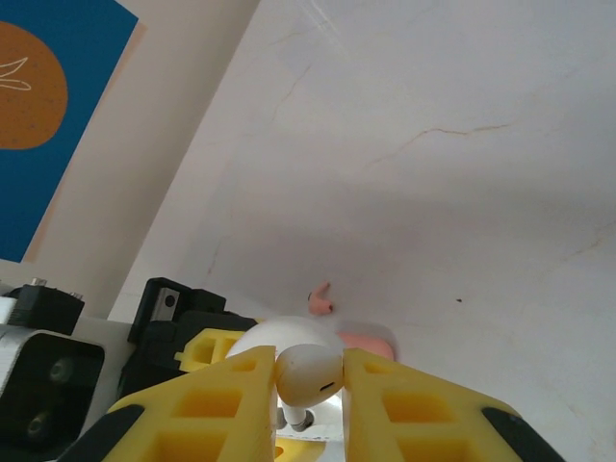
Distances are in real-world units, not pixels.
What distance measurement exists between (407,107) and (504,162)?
11.2 centimetres

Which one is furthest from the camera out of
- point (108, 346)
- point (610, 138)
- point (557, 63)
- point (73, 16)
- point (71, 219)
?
point (71, 219)

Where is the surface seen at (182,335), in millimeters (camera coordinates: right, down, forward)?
(-55, 47, 168)

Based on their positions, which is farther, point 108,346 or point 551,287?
point 551,287

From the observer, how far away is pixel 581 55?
0.882 feet

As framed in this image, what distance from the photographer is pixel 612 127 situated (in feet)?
0.794

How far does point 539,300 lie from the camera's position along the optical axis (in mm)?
237

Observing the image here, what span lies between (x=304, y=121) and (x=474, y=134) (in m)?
0.204

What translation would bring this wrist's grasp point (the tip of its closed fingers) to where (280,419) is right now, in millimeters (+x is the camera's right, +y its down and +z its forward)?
(-10, 30, 33)

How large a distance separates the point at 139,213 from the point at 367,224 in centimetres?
47.0

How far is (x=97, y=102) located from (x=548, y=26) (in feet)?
1.903

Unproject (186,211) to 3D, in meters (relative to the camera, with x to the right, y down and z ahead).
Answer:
(-0.173, -0.027, 0.550)

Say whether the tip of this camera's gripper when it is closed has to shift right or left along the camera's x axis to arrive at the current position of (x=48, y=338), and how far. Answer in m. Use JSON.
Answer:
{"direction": "left", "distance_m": 0.090}

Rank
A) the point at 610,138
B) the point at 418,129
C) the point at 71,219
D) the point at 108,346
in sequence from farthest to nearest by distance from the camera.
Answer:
the point at 71,219 > the point at 418,129 > the point at 610,138 > the point at 108,346

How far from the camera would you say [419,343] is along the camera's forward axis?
276mm

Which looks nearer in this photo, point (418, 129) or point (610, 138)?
point (610, 138)

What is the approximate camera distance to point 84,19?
53.4 cm

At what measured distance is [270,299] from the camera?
38.6 centimetres

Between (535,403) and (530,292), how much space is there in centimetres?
6.7

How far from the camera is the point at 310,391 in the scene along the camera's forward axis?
0.294ft

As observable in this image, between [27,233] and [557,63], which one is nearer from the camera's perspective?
[557,63]

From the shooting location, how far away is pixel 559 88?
271mm

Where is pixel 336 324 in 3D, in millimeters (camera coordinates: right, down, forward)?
(27, 82, 326)

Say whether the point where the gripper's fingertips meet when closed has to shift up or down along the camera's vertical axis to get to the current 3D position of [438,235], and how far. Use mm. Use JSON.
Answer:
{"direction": "up", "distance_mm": 30}

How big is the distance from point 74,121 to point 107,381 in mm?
516

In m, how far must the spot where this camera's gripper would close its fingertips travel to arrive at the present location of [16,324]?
0.112

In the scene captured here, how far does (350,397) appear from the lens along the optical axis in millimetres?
74
